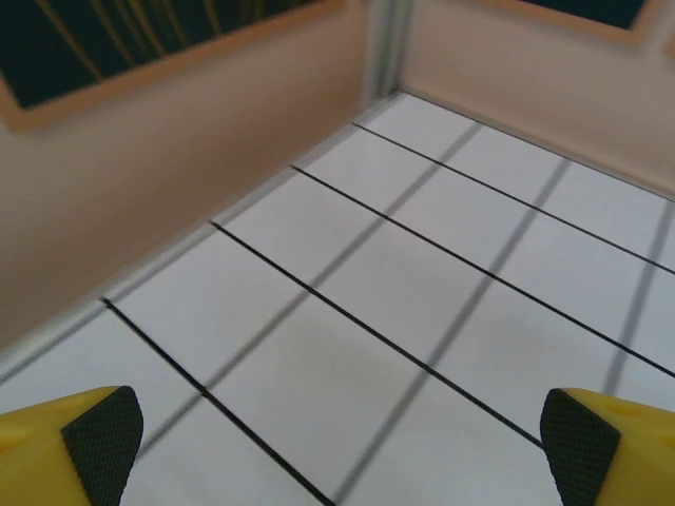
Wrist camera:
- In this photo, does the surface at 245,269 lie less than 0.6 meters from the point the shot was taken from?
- yes
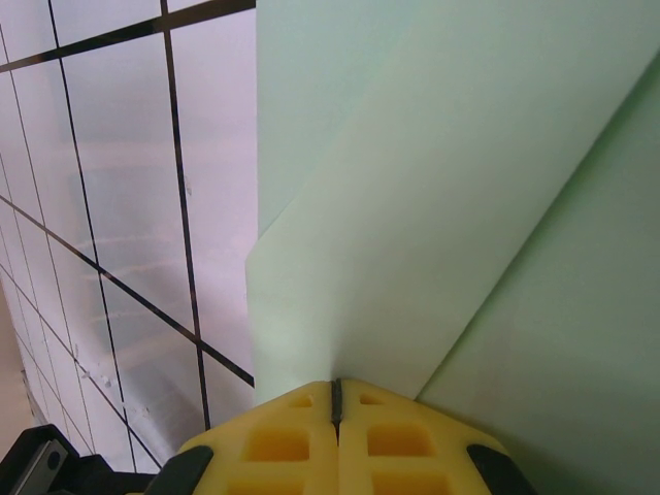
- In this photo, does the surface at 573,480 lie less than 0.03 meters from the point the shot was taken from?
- no
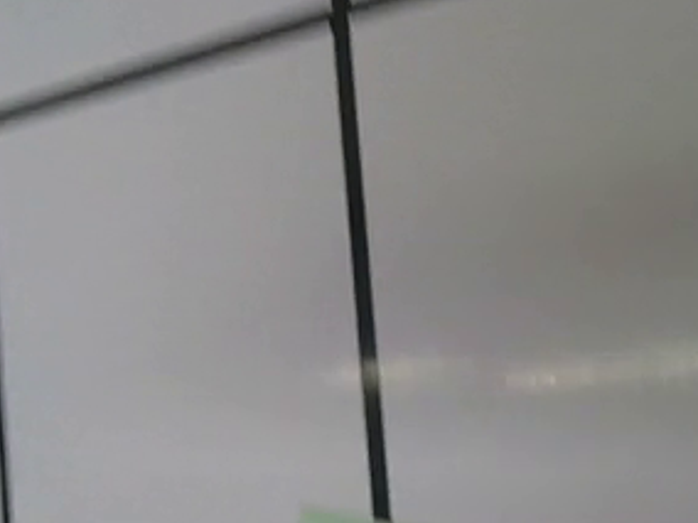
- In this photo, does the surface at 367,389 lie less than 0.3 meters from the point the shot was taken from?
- yes
